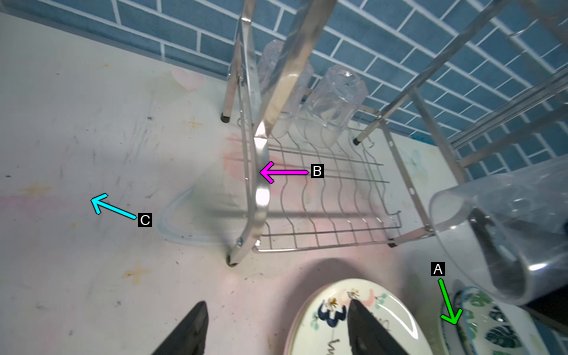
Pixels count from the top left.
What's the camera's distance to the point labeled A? 26.0cm.
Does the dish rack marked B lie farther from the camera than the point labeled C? No.
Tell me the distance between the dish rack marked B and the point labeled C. 21.9cm.
